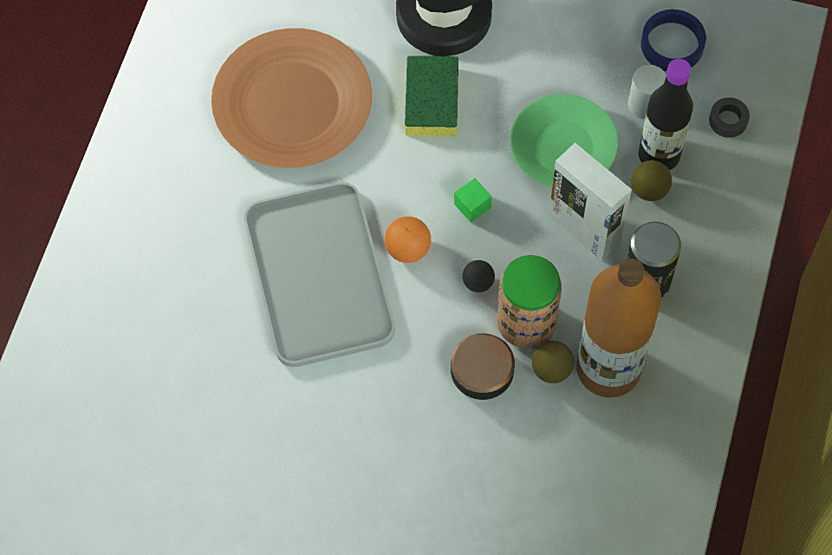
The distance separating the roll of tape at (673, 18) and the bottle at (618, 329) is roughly 0.64 meters.
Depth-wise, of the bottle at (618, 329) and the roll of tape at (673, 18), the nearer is the bottle.
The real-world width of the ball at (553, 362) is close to 0.06 meters.
